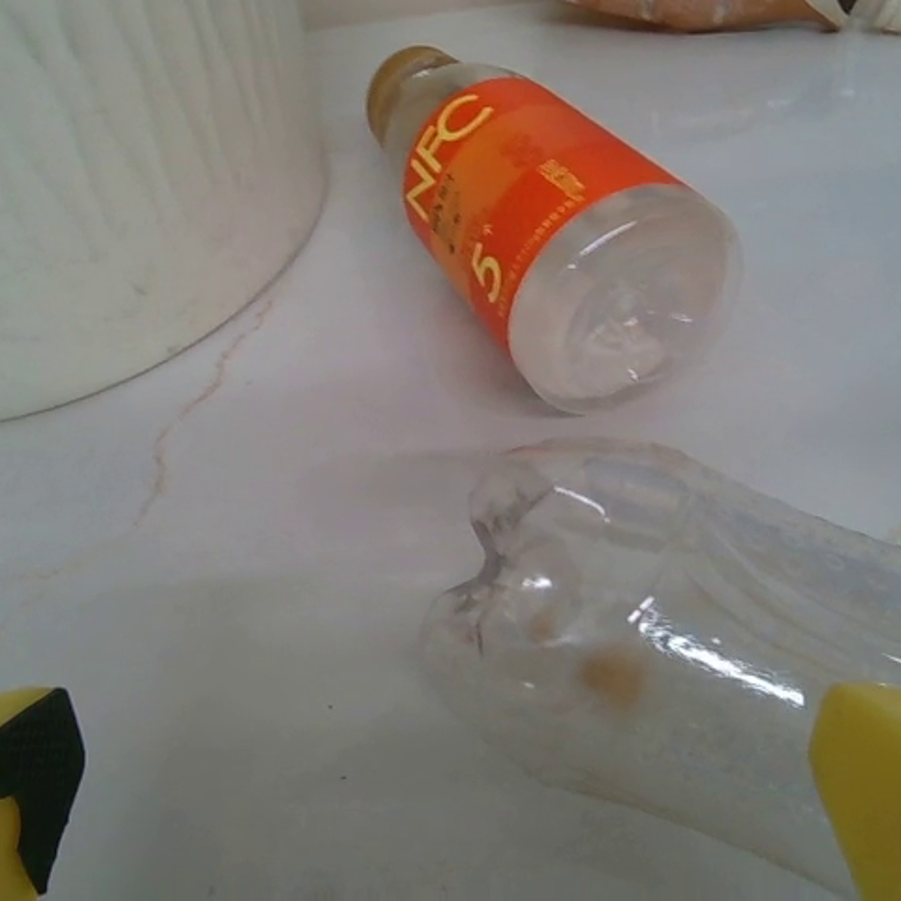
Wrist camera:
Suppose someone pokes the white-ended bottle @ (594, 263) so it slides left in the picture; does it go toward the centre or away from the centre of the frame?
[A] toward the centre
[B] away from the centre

A

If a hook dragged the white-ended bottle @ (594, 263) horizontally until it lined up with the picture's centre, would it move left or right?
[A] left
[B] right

A

